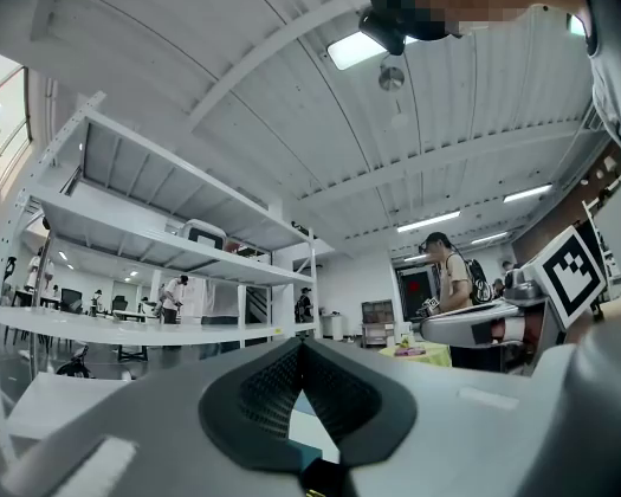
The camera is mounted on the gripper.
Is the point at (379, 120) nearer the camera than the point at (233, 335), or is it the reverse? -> point at (233, 335)
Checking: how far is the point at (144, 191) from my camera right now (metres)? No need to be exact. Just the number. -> 0.8
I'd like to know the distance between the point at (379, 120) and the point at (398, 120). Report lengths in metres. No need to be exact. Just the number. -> 0.3
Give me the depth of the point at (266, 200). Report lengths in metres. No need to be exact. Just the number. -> 2.3
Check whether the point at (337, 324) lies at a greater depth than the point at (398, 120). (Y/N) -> Y.
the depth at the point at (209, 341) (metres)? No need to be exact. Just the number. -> 0.7
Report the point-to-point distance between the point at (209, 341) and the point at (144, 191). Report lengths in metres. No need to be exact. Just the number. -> 1.0
